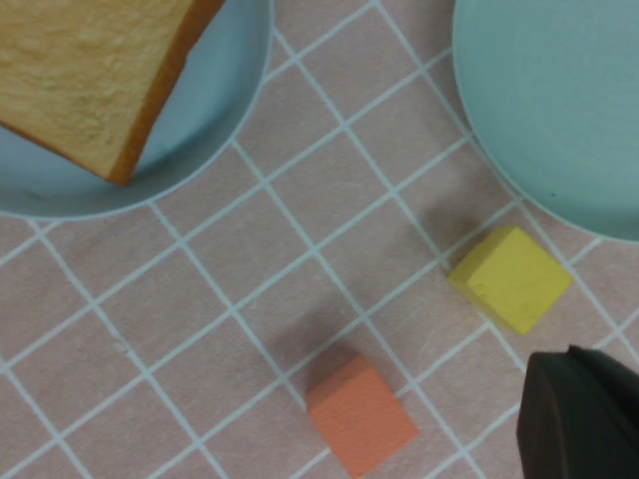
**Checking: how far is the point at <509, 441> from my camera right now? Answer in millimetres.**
approx. 292 millimetres

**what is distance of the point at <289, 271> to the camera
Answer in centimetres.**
approx. 29.0 centimetres

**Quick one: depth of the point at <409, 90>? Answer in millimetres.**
approx. 305 millimetres

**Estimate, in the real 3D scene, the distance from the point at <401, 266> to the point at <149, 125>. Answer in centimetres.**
approx. 13.5 centimetres

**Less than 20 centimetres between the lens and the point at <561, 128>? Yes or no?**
no

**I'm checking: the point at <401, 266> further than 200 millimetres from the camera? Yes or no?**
yes

